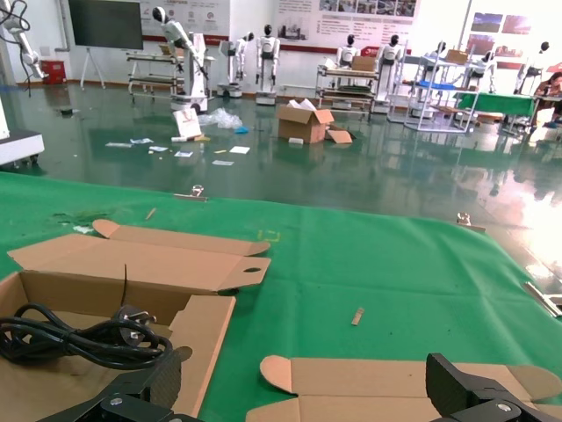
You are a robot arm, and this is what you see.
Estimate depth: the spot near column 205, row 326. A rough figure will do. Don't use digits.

Thirty-four centimetres.

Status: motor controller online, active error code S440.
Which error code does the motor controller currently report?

The motor controller currently reports error code S440.

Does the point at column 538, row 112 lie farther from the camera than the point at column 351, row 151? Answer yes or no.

Yes.

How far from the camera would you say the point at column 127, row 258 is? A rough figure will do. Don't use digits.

Forty-nine centimetres.

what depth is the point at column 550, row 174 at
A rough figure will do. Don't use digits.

Three hundred seventy-nine centimetres.

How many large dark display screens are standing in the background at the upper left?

There is one large dark display screen at the upper left.

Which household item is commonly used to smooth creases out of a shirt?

A clothes iron

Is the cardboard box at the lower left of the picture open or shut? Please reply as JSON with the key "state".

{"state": "open"}

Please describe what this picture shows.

The picture shows cardboard boxes on a green-covered surface, one containing a black cable, with several white robots, work tables and scattered litter on a shiny floor in the room behind.

